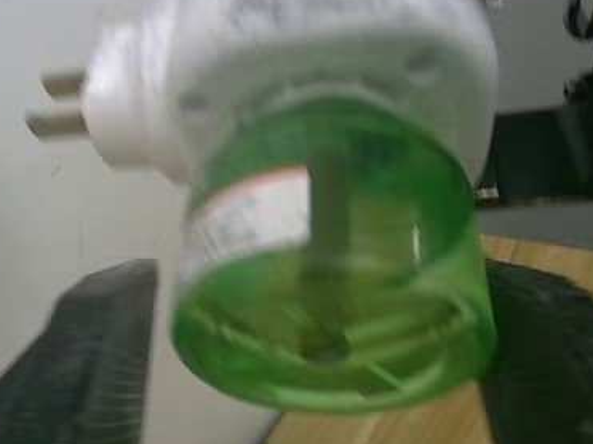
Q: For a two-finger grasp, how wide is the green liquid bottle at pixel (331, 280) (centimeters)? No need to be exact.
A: 4 cm
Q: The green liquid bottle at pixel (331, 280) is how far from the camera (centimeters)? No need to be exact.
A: 7 cm
